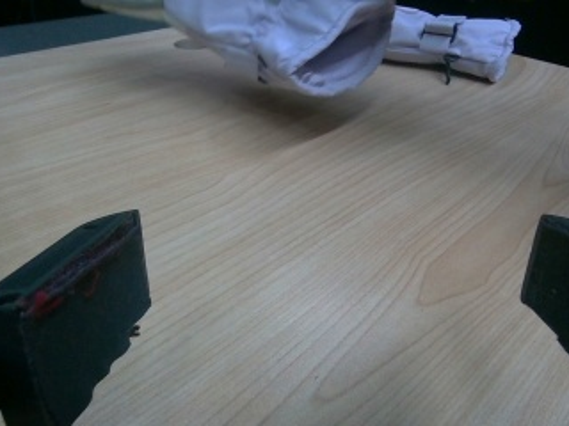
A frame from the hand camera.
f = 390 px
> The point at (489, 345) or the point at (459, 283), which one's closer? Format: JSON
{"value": "point at (489, 345)"}
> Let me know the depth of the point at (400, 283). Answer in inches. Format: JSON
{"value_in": 7}
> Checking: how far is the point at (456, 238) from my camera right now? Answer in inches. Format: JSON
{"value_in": 7}
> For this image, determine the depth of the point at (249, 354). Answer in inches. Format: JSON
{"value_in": 6}
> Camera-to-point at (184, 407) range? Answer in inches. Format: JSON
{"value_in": 5}
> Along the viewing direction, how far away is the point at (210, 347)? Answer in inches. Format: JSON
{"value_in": 6}
